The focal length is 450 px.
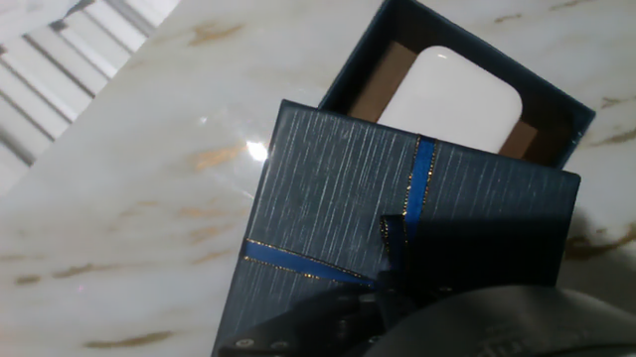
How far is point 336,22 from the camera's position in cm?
35.1

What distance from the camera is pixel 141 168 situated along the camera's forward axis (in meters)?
0.347

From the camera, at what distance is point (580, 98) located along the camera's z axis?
13.70 inches

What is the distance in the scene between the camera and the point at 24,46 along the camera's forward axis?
0.353 metres

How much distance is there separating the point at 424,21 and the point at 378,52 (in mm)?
56

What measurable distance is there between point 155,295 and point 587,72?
37.3cm

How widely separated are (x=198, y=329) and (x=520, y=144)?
284 millimetres

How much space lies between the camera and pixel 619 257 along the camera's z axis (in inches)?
13.52

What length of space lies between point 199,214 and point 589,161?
303 millimetres

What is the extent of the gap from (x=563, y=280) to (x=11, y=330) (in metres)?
0.423

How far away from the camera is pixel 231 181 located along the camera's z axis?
1.136 ft

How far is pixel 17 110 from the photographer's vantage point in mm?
351

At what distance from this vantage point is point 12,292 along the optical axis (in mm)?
344

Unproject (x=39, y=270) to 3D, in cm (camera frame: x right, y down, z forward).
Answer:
(-21.8, 6.9, 34.4)

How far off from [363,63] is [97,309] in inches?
10.65

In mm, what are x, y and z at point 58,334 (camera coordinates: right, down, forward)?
(-202, 117, 342)

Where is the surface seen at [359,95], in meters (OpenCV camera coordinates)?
(0.027, -0.065, 0.344)

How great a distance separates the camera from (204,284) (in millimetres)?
343
